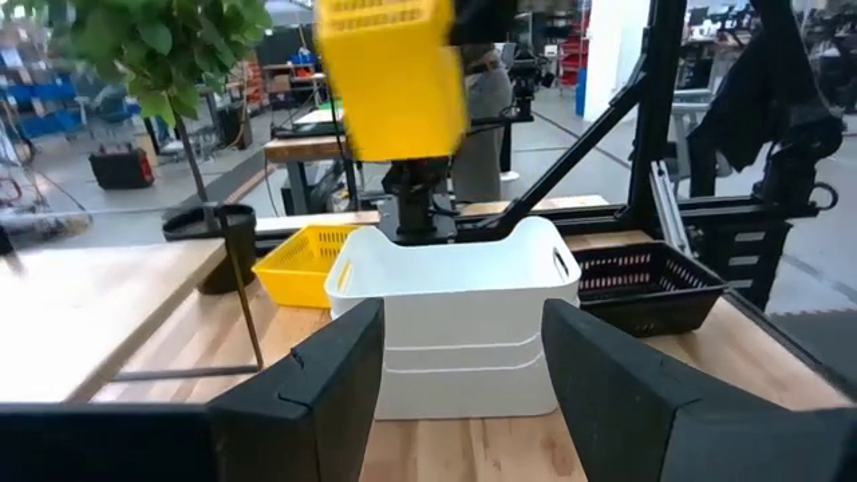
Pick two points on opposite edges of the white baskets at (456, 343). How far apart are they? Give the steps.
True span ≈ 16.6 cm
Edges: (451, 244), (461, 417)
Span in the image = √((461 − 451)² + (417 − 244)²) = 173 px
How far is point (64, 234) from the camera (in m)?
3.289
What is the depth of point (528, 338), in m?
0.328
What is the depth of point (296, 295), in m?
0.544
